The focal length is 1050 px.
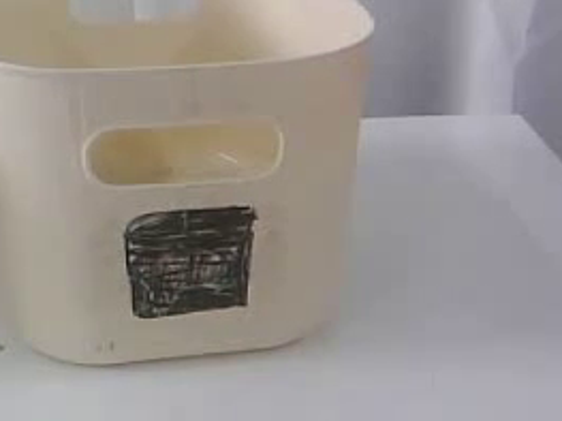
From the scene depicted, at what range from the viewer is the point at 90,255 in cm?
42.7

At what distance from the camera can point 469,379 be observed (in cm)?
45.4

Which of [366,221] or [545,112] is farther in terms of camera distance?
[545,112]

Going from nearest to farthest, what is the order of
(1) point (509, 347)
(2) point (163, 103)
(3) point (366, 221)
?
(2) point (163, 103)
(1) point (509, 347)
(3) point (366, 221)

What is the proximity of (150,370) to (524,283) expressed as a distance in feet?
0.64

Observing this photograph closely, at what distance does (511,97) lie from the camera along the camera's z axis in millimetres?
796

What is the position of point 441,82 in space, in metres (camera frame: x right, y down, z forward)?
(0.123, -0.098, 0.819)

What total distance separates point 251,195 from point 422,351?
0.368 feet

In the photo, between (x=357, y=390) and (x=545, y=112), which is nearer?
(x=357, y=390)

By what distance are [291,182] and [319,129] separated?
0.082 ft

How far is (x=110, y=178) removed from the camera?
42.5cm

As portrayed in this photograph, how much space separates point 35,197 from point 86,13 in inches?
10.35

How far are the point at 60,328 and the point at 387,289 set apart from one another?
0.538 feet

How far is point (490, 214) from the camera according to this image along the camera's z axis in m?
0.60

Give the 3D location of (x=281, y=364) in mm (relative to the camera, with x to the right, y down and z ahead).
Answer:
(0, 68, 464)

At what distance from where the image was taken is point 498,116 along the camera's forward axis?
0.73 metres

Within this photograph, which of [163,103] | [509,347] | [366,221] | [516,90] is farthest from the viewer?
[516,90]

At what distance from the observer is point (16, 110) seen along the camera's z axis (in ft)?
1.31

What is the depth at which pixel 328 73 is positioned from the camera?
0.41 metres

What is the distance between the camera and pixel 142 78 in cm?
39.7

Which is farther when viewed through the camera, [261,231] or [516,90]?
[516,90]

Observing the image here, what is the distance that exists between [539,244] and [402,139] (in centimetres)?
15.6

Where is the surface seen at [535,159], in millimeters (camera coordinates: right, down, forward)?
(158, -32, 666)
